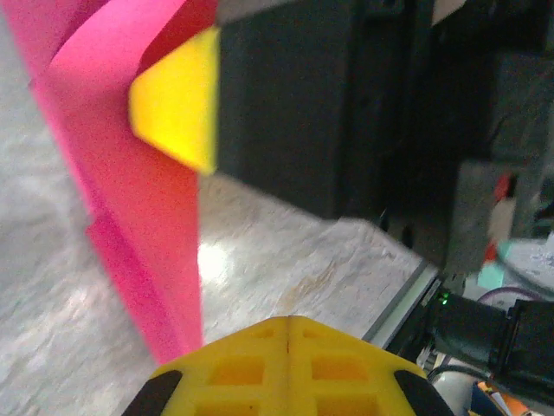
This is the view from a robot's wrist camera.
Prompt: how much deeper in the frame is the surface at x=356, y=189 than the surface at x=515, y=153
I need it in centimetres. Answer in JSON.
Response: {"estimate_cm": 2.9}

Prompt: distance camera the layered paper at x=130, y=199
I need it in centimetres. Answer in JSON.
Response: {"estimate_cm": 11.1}

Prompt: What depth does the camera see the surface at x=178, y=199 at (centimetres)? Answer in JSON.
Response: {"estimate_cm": 12.4}

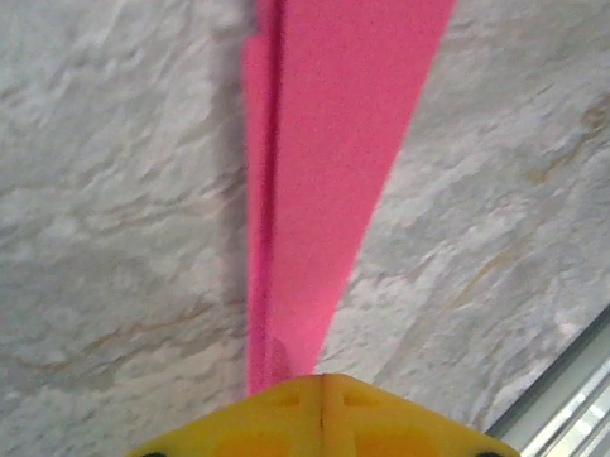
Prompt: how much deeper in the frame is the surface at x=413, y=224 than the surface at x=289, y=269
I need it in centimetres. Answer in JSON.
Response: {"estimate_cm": 2.9}

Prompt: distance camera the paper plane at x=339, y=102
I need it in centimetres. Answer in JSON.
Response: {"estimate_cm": 7.7}

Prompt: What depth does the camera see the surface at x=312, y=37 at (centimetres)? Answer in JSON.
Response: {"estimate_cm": 7.1}

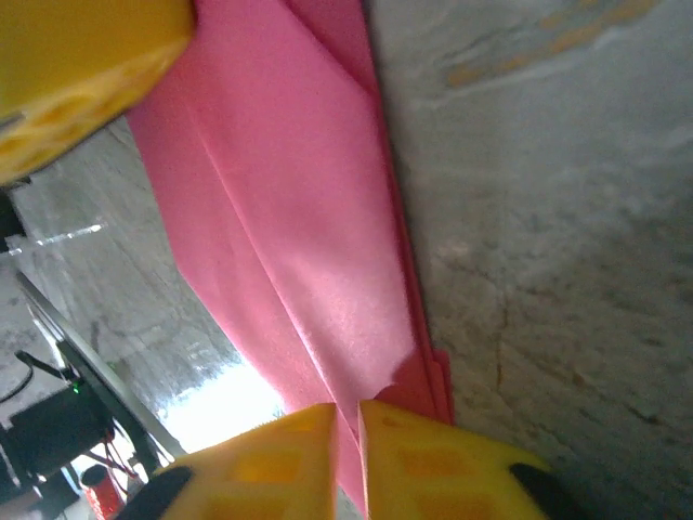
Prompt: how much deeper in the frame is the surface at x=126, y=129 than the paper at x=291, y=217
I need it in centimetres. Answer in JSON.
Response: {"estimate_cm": 4.2}

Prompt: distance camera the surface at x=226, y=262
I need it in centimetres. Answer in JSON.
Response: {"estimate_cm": 11.4}

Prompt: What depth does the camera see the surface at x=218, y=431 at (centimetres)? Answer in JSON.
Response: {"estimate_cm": 18.2}

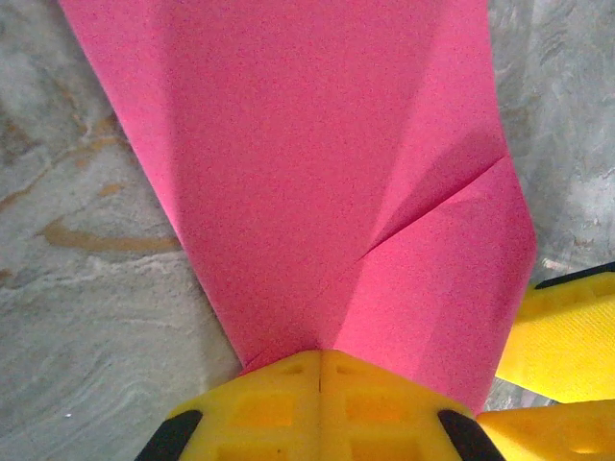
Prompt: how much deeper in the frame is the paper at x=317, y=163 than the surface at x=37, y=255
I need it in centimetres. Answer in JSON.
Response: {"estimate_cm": 2.5}

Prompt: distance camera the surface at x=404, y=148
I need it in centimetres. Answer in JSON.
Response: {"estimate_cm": 9.2}

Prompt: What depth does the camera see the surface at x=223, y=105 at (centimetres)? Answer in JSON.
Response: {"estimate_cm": 6.1}

